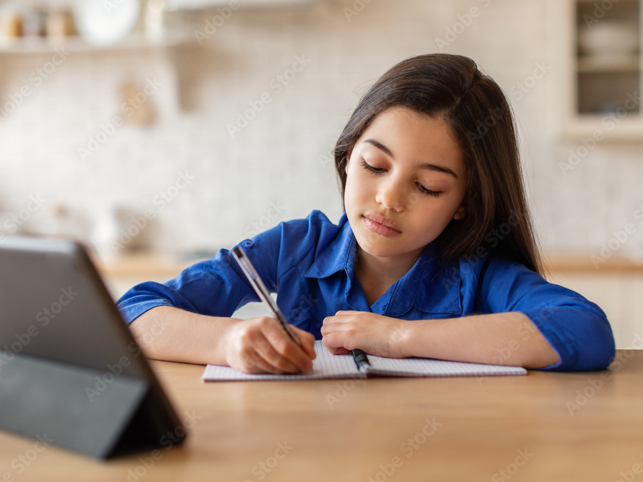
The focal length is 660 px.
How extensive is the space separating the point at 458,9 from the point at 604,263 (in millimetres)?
1373

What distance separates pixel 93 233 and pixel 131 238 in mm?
206

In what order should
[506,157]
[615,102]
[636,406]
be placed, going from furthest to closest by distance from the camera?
[615,102] > [506,157] > [636,406]

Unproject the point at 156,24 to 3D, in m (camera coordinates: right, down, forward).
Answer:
(-0.80, -1.05, 3.16)

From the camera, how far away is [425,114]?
118 centimetres

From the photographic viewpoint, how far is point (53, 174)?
3.41 metres

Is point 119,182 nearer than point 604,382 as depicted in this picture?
No

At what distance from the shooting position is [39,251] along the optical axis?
55 cm

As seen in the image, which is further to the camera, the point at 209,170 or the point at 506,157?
the point at 209,170

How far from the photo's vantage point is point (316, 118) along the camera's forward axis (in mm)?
3260

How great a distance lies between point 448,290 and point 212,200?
7.25 feet

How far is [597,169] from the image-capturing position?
315cm

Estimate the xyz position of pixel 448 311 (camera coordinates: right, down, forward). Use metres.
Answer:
(0.25, 0.14, 1.27)

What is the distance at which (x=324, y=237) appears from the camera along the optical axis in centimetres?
141

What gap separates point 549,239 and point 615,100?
70 cm

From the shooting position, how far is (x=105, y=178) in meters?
3.38

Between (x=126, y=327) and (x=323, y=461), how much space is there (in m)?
0.20

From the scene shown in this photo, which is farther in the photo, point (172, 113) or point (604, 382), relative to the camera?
point (172, 113)

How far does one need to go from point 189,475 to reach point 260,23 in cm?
300

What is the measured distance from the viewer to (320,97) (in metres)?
3.25

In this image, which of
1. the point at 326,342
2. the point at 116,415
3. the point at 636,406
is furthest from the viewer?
the point at 326,342

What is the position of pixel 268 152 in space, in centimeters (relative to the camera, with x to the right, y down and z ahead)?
(-26, -45, 329)

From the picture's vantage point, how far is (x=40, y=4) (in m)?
3.36
